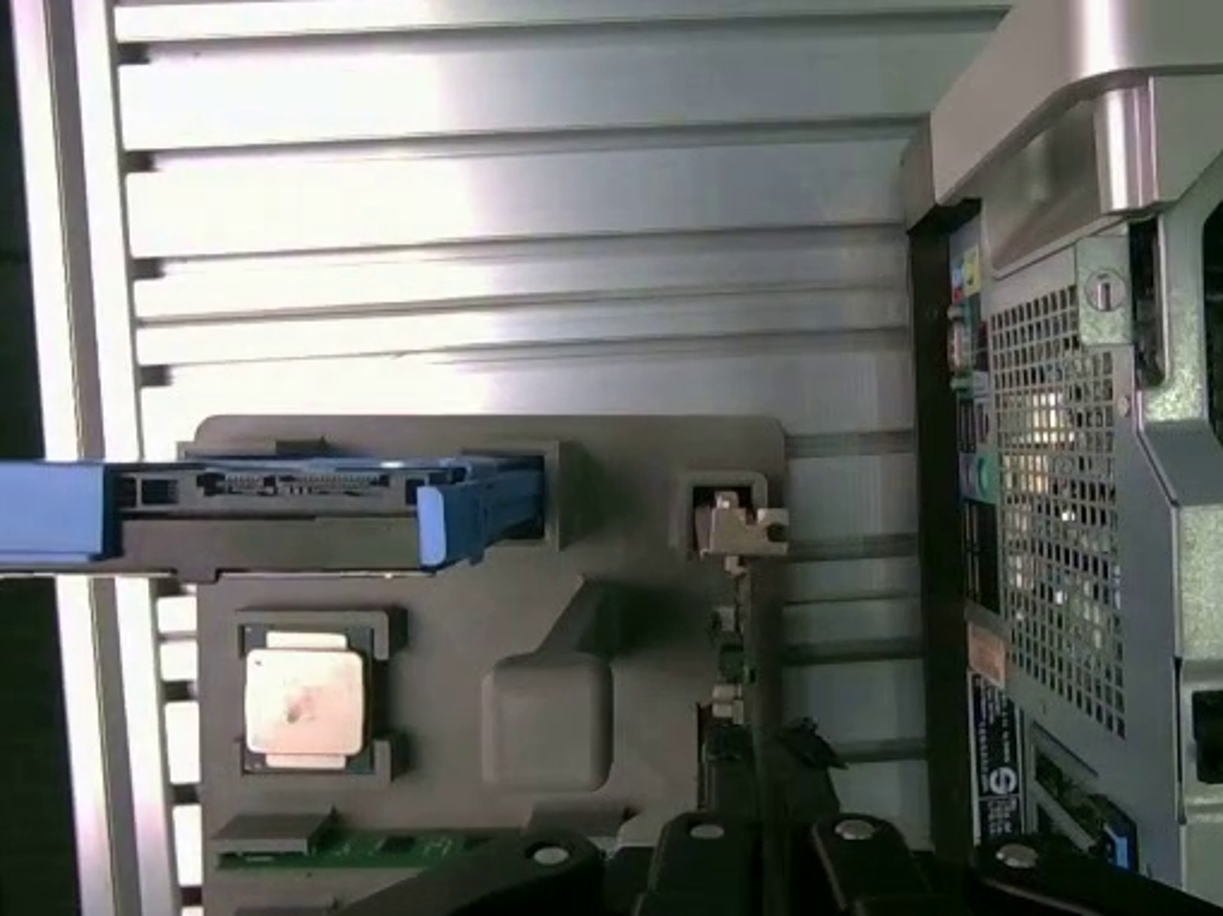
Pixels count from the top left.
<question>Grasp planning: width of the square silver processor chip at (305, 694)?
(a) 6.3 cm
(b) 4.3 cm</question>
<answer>b</answer>
